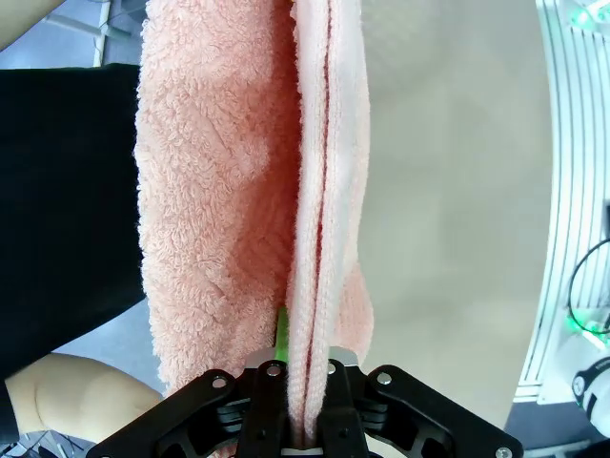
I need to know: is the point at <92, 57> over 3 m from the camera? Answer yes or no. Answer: no
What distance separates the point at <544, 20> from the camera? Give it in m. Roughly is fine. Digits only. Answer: 0.48
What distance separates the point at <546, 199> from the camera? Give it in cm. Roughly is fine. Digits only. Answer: 43
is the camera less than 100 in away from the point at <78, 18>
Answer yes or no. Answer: yes
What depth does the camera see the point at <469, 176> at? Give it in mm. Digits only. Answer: 455
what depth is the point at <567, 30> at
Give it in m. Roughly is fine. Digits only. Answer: 0.47
